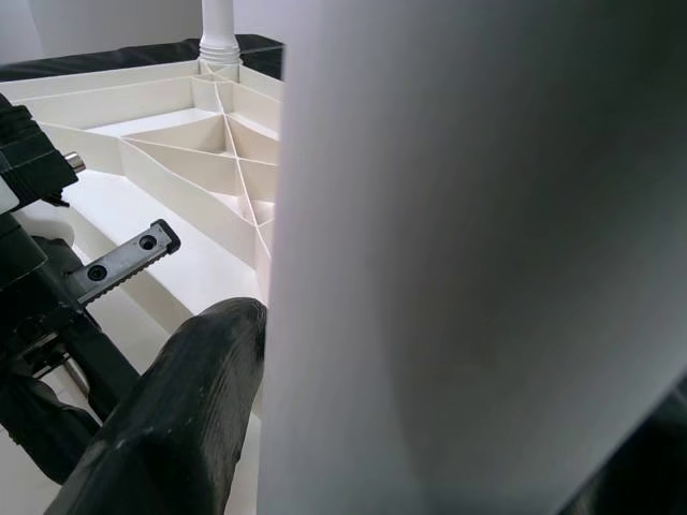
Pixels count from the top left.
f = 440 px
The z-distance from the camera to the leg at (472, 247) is 1.9 inches.
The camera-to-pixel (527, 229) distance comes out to 1.8 inches.
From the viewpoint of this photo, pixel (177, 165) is 12.6 inches away.
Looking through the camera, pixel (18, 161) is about 5.2 inches away.
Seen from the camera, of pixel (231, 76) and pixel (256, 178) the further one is pixel (231, 76).
